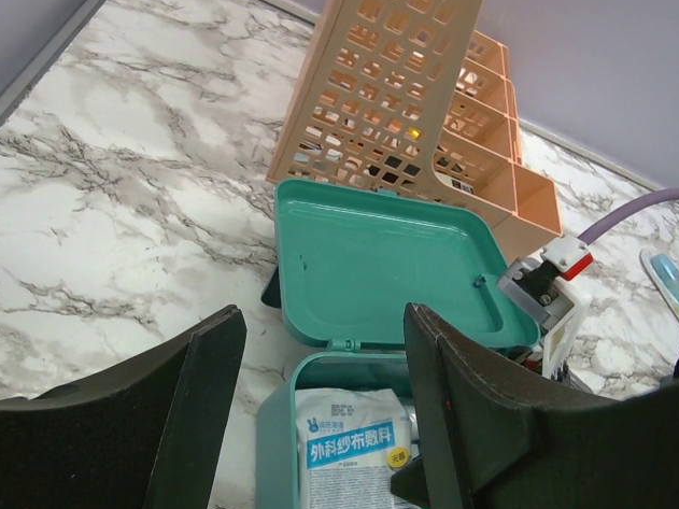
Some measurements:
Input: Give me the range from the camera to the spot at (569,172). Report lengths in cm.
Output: 69.2 centimetres
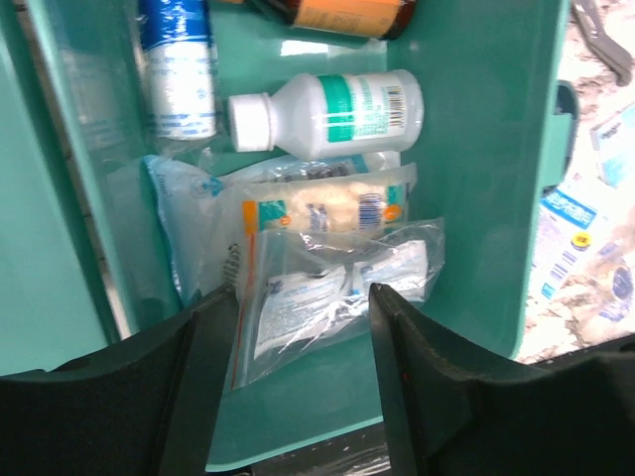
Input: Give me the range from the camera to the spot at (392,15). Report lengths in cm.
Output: 19.0 centimetres
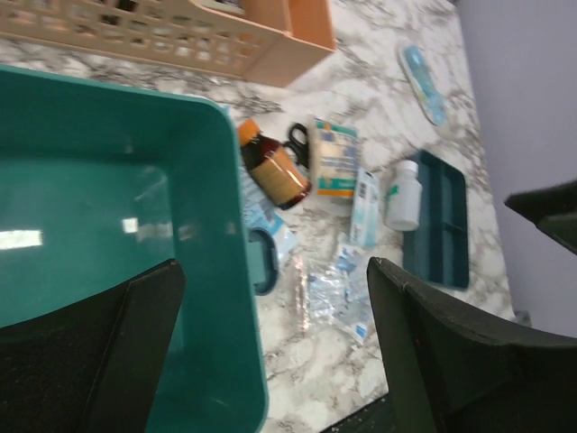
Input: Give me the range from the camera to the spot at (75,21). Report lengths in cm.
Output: 26.6 centimetres
